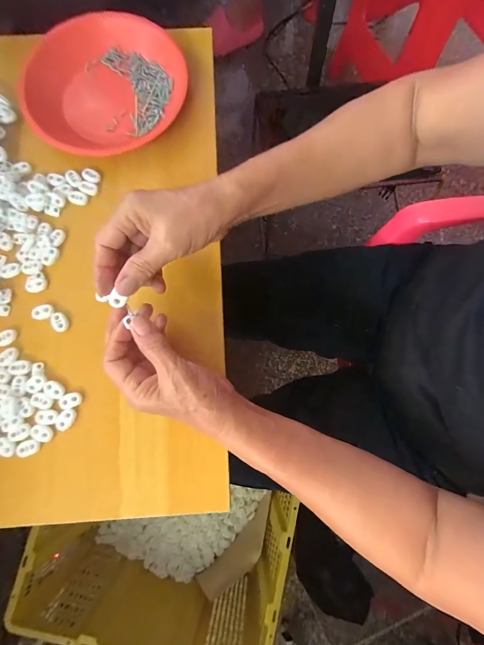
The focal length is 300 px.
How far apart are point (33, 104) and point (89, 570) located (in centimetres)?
86.1

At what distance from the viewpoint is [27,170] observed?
38.2cm

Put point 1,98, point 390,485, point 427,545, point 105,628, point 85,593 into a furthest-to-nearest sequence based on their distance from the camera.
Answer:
point 85,593 > point 105,628 > point 1,98 > point 390,485 > point 427,545

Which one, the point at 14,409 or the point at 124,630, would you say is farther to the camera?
the point at 124,630

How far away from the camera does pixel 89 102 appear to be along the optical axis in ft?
1.29

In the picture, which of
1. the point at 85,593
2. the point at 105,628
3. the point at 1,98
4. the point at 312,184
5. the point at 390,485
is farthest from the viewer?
the point at 85,593

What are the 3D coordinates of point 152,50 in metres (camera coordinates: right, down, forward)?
(-0.111, -0.345, 0.390)

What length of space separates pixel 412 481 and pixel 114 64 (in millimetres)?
600

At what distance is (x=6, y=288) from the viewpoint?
0.36m

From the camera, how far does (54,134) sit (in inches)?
14.54

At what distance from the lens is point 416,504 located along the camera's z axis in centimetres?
25.3

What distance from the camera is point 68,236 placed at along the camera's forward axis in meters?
0.37

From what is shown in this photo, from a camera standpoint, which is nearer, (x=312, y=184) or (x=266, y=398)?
(x=312, y=184)

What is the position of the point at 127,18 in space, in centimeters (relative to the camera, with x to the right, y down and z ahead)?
(-14.0, -38.1, 38.7)

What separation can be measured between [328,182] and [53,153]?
0.34m

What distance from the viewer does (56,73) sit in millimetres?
388

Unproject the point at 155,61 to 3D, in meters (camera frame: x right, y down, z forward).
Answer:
(-0.107, -0.333, 0.391)

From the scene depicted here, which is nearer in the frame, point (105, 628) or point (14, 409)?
point (14, 409)

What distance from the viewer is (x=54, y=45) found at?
389mm

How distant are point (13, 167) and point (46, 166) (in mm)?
35

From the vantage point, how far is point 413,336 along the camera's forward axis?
1.201 ft

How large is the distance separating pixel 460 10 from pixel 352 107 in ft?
3.27

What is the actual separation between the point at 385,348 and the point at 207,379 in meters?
0.28
